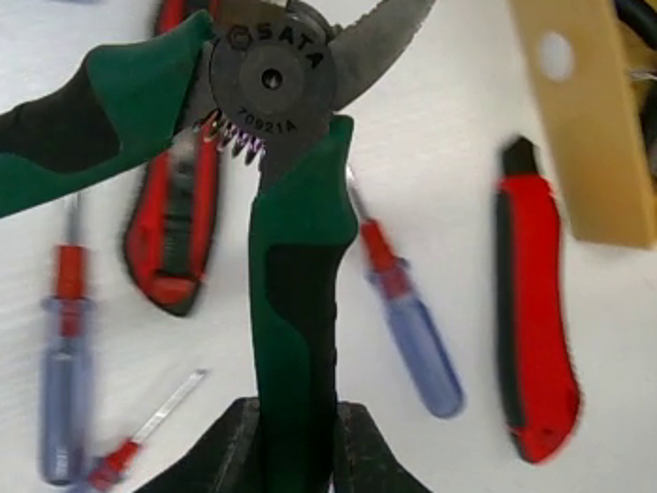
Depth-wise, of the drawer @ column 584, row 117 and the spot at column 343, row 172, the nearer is the spot at column 343, row 172.
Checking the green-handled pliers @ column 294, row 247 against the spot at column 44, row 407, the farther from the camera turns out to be the spot at column 44, row 407.
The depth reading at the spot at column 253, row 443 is 0.12 metres.
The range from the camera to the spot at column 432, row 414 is 0.36 metres.
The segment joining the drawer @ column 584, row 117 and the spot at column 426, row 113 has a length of 0.07 metres.
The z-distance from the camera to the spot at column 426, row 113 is 0.36 metres.
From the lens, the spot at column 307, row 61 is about 0.11 metres away.
